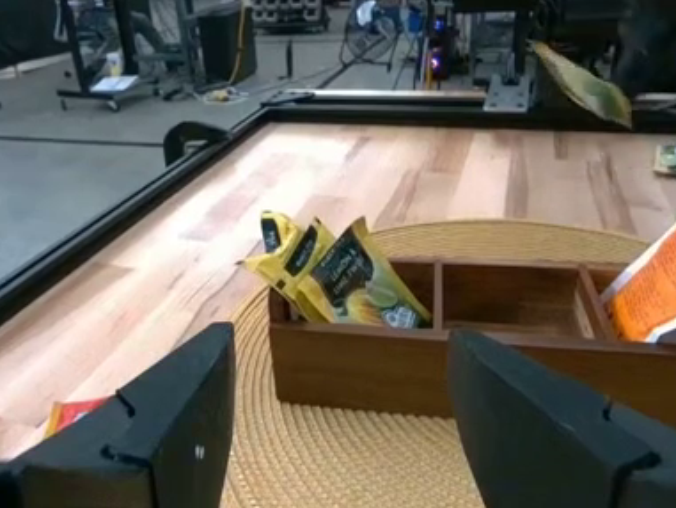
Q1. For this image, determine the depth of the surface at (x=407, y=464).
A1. 24.6 centimetres

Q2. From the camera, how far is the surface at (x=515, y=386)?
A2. 8.4 centimetres

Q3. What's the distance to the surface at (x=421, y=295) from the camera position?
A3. 33.2 centimetres

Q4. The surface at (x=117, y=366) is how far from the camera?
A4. 31.2 centimetres

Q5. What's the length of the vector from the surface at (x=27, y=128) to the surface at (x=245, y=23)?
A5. 169.7 centimetres

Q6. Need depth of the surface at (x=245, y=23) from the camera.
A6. 411.0 centimetres

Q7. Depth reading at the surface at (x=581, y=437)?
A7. 7.0 centimetres

